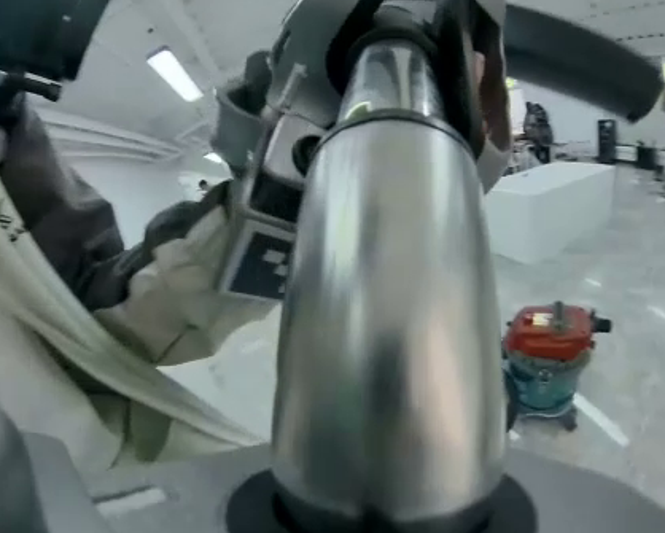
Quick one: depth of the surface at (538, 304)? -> 43.6 inches.
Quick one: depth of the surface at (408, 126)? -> 2.8 inches.
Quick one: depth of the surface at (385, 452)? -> 1.6 inches.
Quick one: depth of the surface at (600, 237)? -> 51.9 inches.
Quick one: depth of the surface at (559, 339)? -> 19.2 inches.
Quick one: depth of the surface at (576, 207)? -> 52.4 inches.
